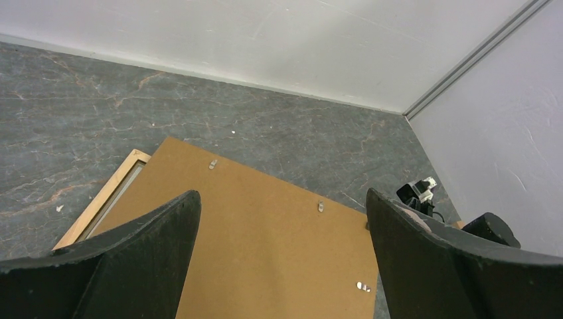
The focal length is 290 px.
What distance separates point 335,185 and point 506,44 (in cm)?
61.7

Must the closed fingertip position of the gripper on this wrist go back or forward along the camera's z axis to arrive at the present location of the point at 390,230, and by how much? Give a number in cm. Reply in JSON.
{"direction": "back", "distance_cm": 3.4}

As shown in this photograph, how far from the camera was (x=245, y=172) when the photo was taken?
1.616ft

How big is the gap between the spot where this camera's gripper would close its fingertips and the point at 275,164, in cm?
46.8

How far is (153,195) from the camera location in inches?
17.32

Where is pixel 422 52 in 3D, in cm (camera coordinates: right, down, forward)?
(37.9, -29.9, 79.0)

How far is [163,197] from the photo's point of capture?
440 mm

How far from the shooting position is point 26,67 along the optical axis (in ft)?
1.615

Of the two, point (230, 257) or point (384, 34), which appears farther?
point (384, 34)

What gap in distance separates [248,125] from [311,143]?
160 millimetres

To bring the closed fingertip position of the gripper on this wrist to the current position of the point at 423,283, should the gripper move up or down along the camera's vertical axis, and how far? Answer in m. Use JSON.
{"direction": "down", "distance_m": 0.020}

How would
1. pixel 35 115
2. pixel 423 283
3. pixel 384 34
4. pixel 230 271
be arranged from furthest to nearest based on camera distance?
1. pixel 384 34
2. pixel 35 115
3. pixel 230 271
4. pixel 423 283

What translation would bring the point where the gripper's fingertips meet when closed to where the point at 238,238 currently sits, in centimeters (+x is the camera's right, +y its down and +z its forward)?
(-6.8, 9.5, 27.2)

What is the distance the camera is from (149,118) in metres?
0.544

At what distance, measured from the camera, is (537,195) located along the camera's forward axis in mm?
688

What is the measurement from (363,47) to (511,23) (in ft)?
1.323

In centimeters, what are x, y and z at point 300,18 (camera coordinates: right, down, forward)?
(3.1, -31.0, 62.5)

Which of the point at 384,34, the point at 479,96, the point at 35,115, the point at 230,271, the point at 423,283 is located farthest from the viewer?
the point at 479,96

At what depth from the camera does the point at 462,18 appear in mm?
720

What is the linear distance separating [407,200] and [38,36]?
0.771 metres

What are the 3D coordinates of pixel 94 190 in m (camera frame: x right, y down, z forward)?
(-0.292, 0.045, 0.433)

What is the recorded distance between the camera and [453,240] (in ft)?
0.269

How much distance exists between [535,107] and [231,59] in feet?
2.474

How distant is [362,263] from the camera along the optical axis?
1.465 feet

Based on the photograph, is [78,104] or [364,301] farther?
[78,104]

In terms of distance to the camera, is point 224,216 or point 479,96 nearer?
point 224,216

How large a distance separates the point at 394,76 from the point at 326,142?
31.9 centimetres
